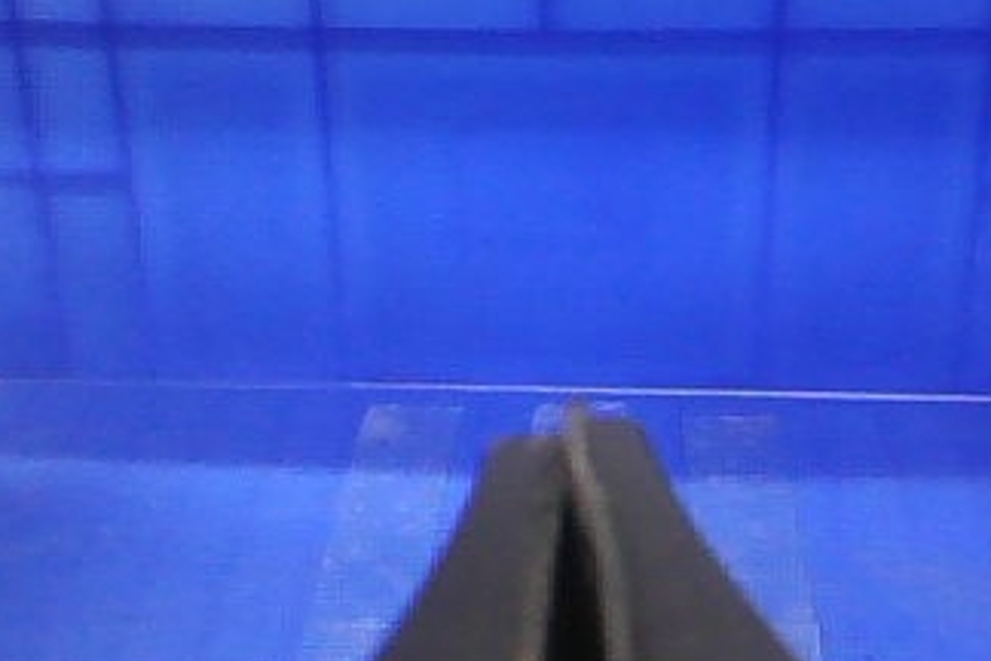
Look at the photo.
Input: Give the along-axis distance from the fingertip plane to the deep blue crate @ column 53, row 356.
Output: ~35.2 cm
Input: From the jaws, how far left or right is the deep blue crate @ column 53, row 356?
Output: 16.9 cm left
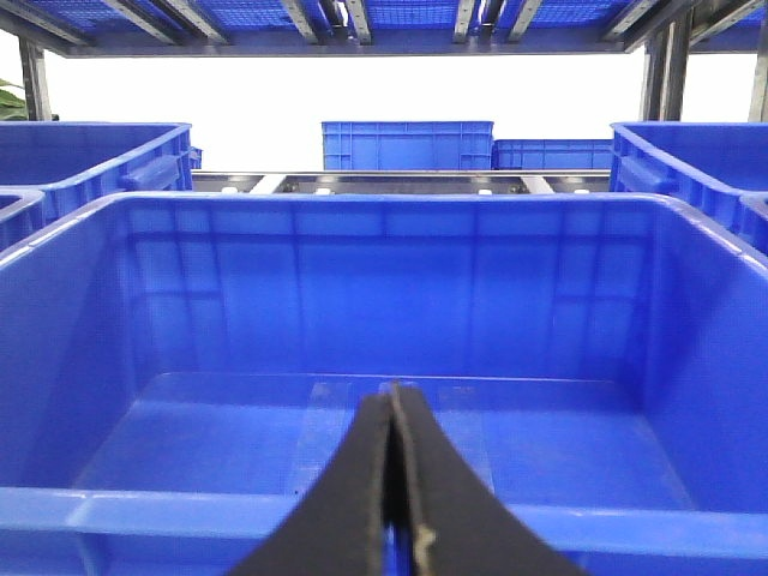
Input: Give the along-axis distance from the fingertip plane to the blue box @ column 19, row 207.
Output: ~32.2 cm
Input: From the jaws, how far left or right is the deep blue crate @ column 198, row 339?
Output: 15.9 cm left
